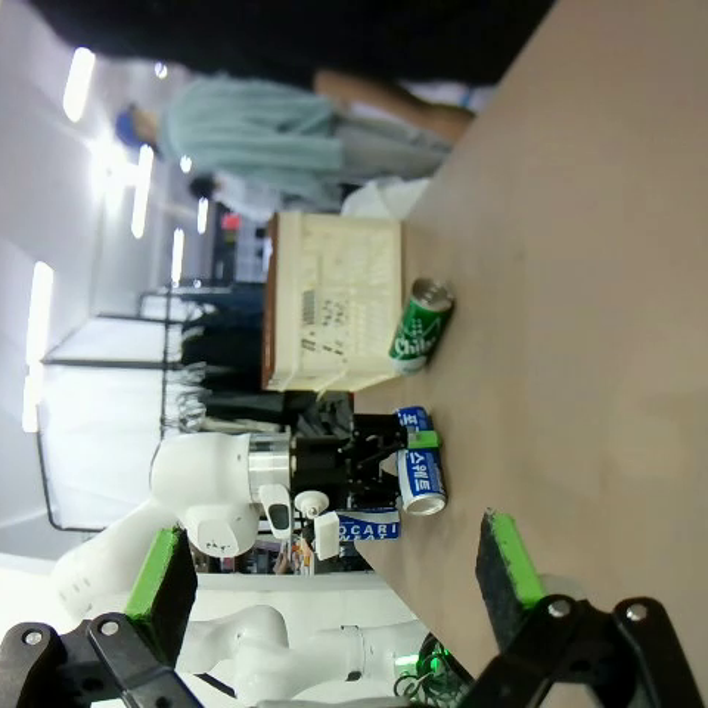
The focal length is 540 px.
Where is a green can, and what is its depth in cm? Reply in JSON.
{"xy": [428, 310], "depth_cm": 61.0}
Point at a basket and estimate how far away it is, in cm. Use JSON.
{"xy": [334, 313], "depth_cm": 81.1}
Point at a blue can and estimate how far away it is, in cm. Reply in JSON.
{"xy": [369, 524], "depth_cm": 79.5}
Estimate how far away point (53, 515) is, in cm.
246.3
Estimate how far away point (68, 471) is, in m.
2.424
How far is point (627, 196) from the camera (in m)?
0.300
